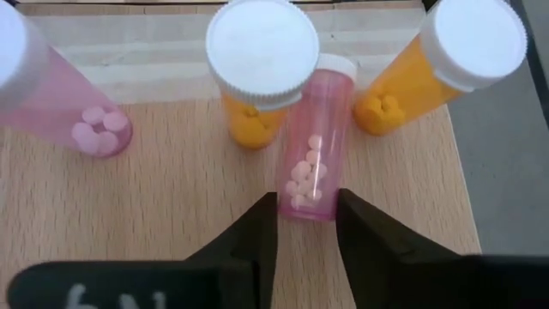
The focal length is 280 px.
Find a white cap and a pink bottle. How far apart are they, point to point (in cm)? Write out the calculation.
White cap: at (262, 37), depth ≈ 5.8 cm
Pink bottle: at (54, 106), depth ≈ 7.2 cm
Offset in the image plane ≈ 5.7 cm
Depth offset = 7.2 − 5.8 = 1.4 cm
Total distance = √(offset in the image plane² + depth offset²) = √(5.7² + 1.4²) = 5.9 cm
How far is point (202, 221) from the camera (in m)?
0.106
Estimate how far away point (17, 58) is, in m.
0.055
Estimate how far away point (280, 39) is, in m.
0.058
